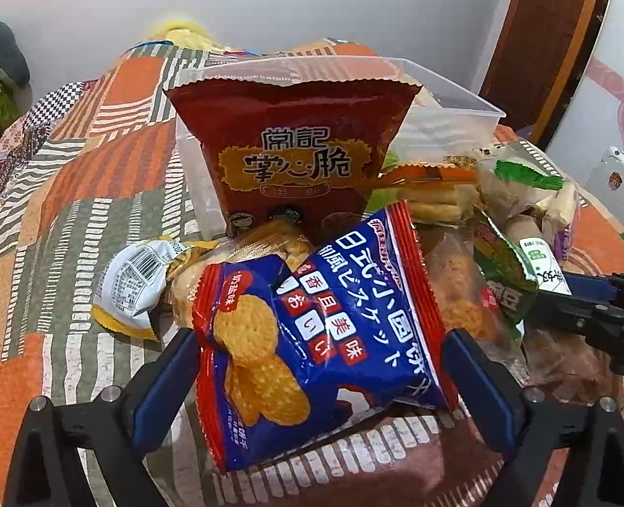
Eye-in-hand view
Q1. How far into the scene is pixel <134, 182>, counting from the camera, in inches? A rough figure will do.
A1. ~9 inches.

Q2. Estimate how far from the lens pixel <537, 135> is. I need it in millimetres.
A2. ~984 millimetres.

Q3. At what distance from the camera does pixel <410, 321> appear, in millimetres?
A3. ~99 millimetres.

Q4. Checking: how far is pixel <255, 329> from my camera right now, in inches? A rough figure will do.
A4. ~4 inches.

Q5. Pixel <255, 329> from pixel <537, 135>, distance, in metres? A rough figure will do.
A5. ~1.46 metres.

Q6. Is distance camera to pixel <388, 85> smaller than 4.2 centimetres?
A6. No.

